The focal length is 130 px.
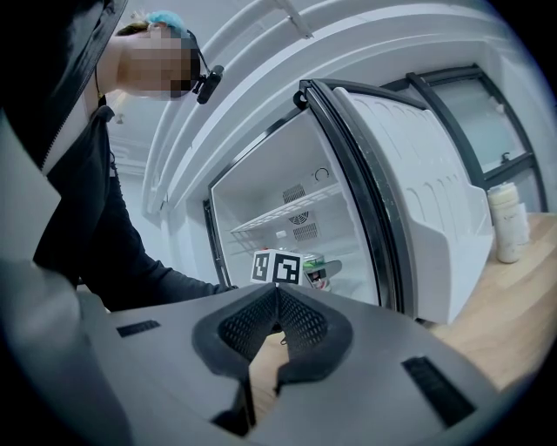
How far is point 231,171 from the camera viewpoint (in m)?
0.35

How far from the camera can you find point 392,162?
132 millimetres

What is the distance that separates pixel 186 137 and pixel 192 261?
137.2 cm

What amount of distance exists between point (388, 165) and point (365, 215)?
7.1 centimetres

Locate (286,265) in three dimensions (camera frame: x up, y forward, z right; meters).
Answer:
(-0.079, 0.225, 0.013)

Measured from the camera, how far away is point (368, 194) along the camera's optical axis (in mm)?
136

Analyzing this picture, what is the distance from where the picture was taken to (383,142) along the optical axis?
0.452ft

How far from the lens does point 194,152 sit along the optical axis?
3.602ft

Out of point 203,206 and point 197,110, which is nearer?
point 197,110

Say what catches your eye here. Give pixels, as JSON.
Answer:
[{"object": "fridge door", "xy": [426, 200]}, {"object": "pale bottle", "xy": [506, 221]}]

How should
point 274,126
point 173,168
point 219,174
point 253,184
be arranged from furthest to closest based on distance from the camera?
1. point 173,168
2. point 253,184
3. point 219,174
4. point 274,126

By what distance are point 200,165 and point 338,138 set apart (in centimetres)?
155.7

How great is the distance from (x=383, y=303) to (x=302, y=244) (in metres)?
0.33

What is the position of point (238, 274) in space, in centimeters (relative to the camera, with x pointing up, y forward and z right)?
(-17.2, 39.0, -13.2)

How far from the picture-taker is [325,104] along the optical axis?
151 millimetres

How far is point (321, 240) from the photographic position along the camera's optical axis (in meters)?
0.42

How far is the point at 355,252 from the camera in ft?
1.17

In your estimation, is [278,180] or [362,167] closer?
[362,167]
